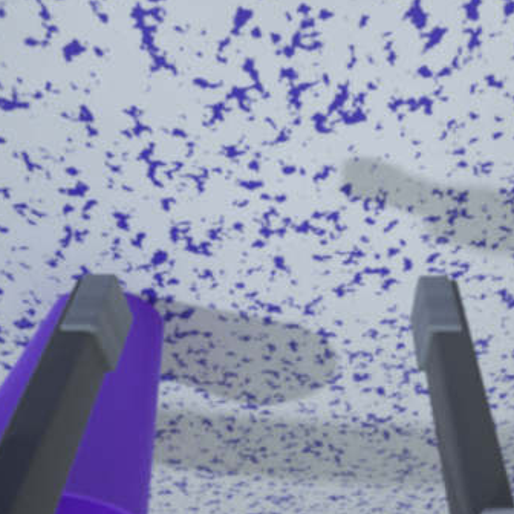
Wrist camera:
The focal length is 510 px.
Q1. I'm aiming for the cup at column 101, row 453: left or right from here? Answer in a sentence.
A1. The side of the gripper that the cup at column 101, row 453 is on is the left.

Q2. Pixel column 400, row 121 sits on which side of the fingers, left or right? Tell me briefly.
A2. Measured against the claw, pixel column 400, row 121 lies right.

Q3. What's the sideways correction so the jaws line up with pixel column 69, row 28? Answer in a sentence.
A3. I need to move sideways to line up with pixel column 69, row 28, and the move is 3.0 inches left.

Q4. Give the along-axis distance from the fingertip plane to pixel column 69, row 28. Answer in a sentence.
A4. In the gripper's forward direction, the gap from the tips to pixel column 69, row 28 measures 3.5 inches.

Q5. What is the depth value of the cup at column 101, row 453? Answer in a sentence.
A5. In camera coordinates, the cup at column 101, row 453 has a depth of 8.3 inches.

